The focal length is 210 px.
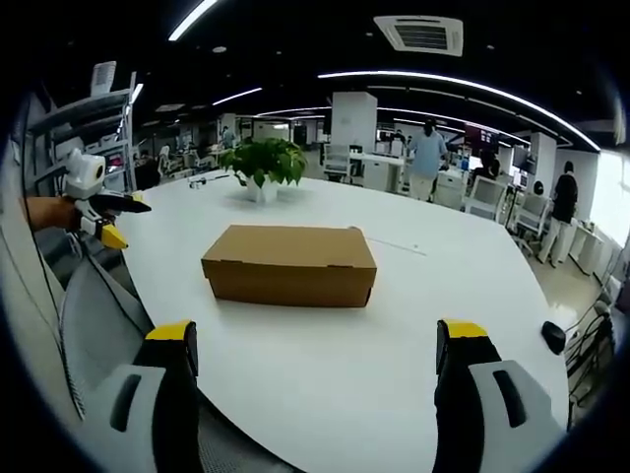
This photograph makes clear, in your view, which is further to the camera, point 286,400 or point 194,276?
point 194,276

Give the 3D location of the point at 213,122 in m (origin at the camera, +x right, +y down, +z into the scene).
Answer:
(-3.274, -3.511, 5.352)

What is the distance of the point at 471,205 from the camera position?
188.7 cm

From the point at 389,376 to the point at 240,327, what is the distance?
0.248m

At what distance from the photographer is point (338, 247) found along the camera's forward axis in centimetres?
37.5

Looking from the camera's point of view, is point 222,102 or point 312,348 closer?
point 312,348

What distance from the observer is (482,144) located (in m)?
2.049

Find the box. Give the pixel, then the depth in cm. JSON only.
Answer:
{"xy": [290, 264], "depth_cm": 32.0}

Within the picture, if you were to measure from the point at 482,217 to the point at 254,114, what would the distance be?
21.093ft

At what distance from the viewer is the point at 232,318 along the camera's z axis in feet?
1.062

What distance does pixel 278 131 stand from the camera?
5708 millimetres

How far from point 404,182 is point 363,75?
3051 mm

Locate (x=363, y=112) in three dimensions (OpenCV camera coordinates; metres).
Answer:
(1.330, -3.354, 5.003)

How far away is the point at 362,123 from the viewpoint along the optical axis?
518.7cm

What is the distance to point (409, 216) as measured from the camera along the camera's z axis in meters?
0.802

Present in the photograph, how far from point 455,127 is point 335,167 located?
4.302 meters

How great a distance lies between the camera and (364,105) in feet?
16.073

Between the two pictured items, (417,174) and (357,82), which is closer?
(417,174)
